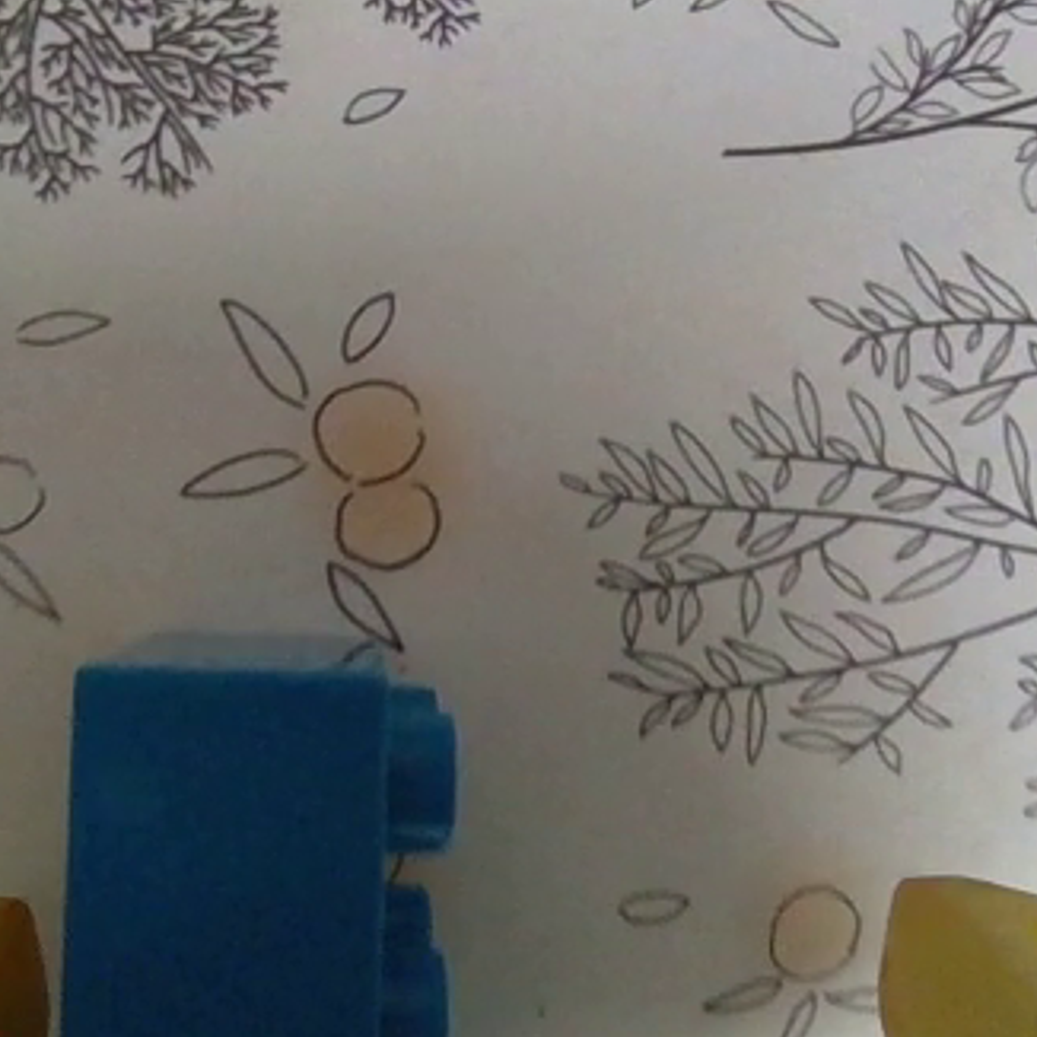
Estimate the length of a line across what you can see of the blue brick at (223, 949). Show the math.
Physical size ≈ 2.5 cm
Edge pixels: (63, 944), (439, 958)
Size in the image = √((439 - 63)² + (958 - 944)²) = 376 px
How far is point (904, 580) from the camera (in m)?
0.110
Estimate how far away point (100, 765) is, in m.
0.074
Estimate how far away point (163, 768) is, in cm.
7.4
